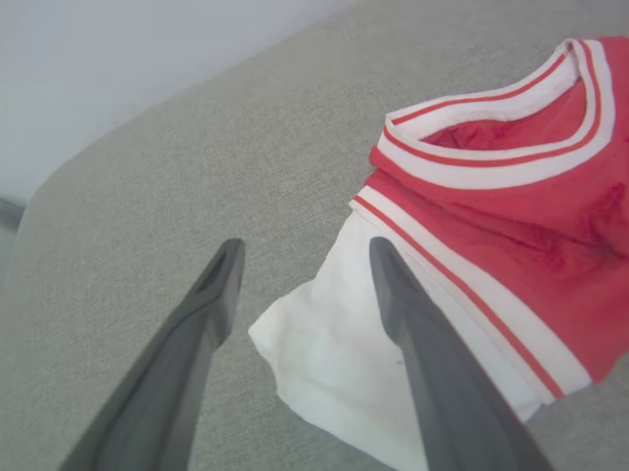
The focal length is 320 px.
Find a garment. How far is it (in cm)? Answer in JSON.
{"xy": [549, 195], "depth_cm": 14.4}
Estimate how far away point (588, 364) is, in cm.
11.6
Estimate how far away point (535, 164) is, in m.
0.152
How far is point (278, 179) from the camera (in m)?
0.237
